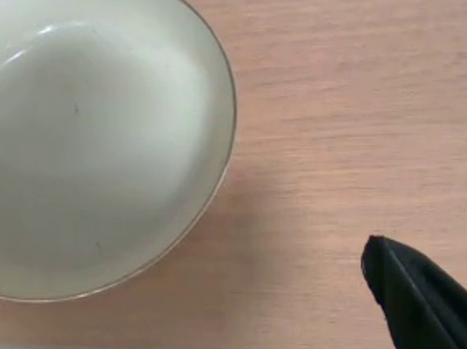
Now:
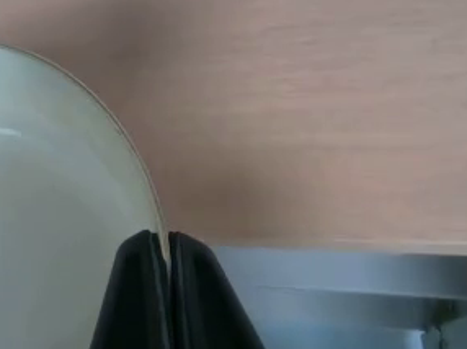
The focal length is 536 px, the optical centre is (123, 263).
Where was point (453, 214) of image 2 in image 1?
out of view
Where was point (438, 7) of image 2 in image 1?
out of view
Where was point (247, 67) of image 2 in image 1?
[276, 152]
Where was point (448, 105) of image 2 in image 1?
out of view
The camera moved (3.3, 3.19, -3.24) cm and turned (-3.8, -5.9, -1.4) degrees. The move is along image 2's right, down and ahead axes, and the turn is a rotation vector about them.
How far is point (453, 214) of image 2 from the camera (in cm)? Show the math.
Match in image 1: out of view, so can't triangulate
Depth by eye ≈ 21.2 cm
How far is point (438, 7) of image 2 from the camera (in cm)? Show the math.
Match in image 1: out of view, so can't triangulate
Depth by eye ≈ 23.7 cm
